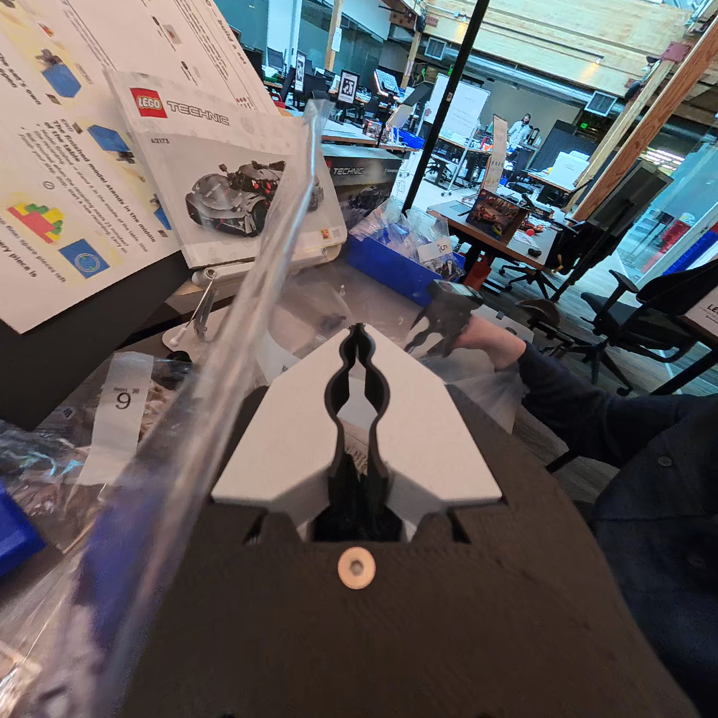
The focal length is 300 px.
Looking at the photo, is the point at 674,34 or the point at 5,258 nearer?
the point at 5,258

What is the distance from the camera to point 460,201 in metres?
2.225

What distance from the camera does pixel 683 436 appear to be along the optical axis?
37.6 cm

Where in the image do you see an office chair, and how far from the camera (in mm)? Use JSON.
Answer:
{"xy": [641, 322], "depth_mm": 1800}

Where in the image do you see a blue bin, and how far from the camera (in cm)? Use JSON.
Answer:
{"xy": [392, 260], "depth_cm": 78.4}

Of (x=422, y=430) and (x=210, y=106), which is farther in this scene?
(x=210, y=106)

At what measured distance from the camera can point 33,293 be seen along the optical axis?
27.1 cm

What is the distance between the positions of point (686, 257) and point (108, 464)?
599.9 centimetres

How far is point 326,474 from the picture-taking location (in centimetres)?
6.9

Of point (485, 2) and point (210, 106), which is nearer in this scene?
point (210, 106)

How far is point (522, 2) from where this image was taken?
192.33 inches

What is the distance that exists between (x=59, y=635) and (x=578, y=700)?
0.383 metres

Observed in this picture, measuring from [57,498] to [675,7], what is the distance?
314.86 inches

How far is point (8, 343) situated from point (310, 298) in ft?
1.601

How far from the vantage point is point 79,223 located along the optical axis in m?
0.287

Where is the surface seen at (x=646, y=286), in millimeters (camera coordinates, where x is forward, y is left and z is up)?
(1723, -1644, 414)

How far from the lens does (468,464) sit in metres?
0.070

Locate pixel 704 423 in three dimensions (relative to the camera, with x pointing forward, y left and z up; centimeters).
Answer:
(36.6, -42.0, -7.8)

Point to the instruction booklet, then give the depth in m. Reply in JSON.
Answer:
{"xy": [241, 186], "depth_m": 0.382}

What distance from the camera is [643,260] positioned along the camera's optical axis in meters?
4.805
